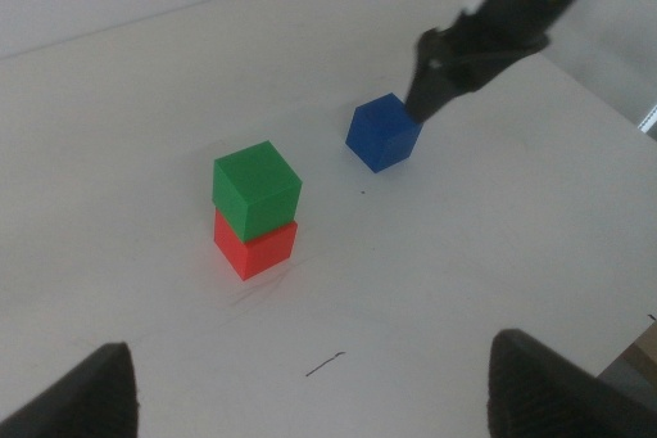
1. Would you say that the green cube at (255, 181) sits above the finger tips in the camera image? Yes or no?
yes
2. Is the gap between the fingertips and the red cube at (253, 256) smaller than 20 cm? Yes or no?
no
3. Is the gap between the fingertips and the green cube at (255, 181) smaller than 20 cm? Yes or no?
no
